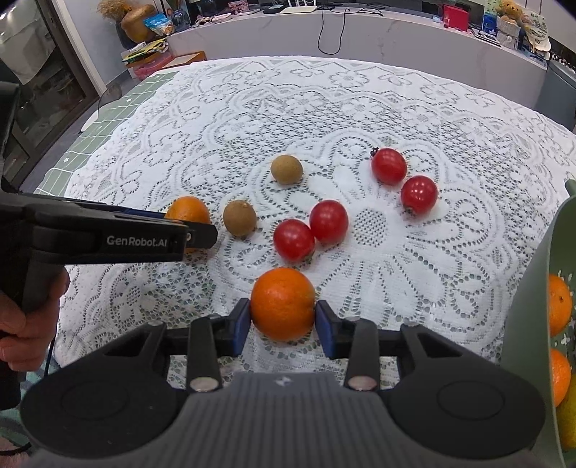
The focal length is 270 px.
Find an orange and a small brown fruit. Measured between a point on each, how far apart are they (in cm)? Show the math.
Orange: at (283, 296), depth ~ 13.3 cm
Small brown fruit: at (238, 212), depth ~ 20.6 cm
Offset across the image ~ 6.1 cm
Depth offset = 20.6 - 13.3 = 7.3 cm
Distance = sqrt(offset across the image**2 + depth offset**2) = sqrt(6.1**2 + 7.3**2) = 9.5 cm
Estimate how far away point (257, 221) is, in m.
0.226
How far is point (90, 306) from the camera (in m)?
0.208
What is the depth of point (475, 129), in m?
0.253
